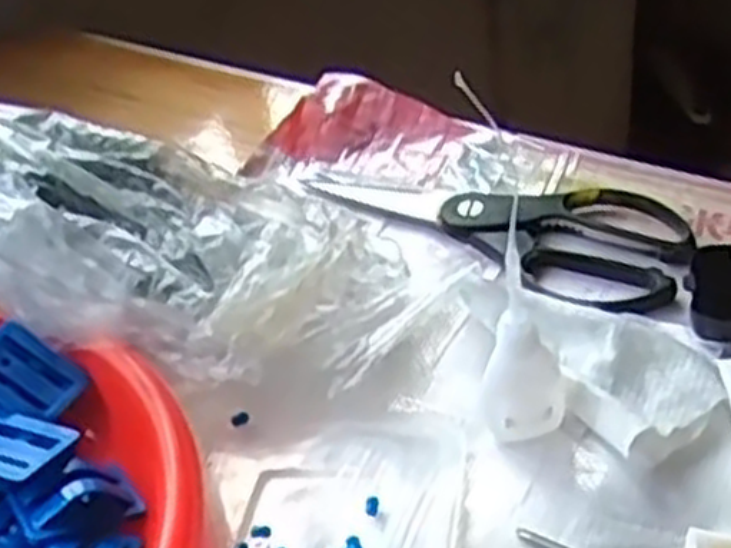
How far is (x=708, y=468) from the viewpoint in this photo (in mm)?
443

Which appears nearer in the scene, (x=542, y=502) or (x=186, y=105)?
(x=542, y=502)

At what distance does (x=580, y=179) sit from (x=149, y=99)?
30.5 cm

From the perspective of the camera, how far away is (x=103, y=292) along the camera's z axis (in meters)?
0.472

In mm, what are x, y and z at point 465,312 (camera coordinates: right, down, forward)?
(49, 19, 530)

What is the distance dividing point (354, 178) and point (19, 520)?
270mm

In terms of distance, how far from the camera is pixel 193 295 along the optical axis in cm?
49.6

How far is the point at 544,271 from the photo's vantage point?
54.6 cm

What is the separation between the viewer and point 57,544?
0.434 meters

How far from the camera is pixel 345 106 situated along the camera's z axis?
26.21 inches

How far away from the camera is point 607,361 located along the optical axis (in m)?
0.474

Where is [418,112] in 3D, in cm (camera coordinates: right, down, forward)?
(3.3, -9.9, 66.4)

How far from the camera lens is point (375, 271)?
52.7cm

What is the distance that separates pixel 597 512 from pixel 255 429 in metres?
0.156

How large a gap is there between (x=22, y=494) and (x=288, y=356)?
0.381ft

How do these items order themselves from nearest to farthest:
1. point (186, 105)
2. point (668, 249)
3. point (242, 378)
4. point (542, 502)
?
point (542, 502)
point (242, 378)
point (668, 249)
point (186, 105)

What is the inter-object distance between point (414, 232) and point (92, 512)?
8.91 inches

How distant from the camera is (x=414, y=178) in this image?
0.633 m

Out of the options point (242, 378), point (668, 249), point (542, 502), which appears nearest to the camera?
point (542, 502)

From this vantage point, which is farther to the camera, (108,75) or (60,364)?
(108,75)

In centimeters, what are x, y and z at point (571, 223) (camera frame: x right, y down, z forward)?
(10.9, -2.6, 56.2)

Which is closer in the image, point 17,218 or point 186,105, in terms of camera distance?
point 17,218

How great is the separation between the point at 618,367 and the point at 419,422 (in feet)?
0.298
